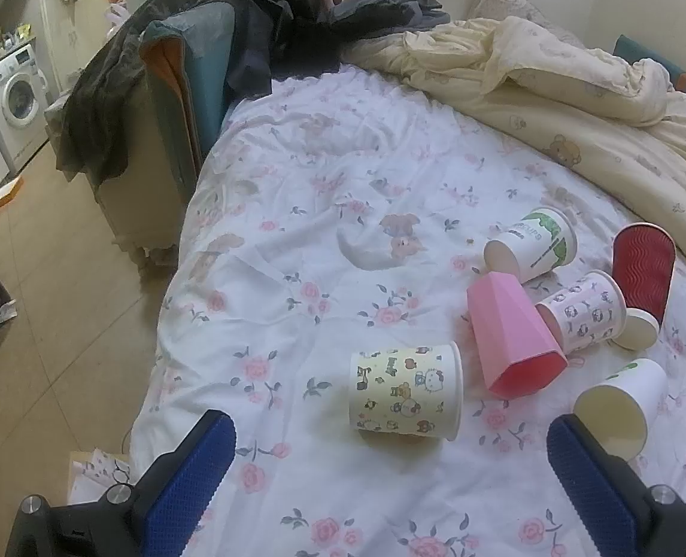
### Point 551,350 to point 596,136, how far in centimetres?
45.1

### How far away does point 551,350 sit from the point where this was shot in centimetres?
22.7

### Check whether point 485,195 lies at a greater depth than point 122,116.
no

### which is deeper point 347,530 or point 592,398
point 592,398

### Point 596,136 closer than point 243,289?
no

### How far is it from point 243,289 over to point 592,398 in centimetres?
30.1

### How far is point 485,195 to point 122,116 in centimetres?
70.6

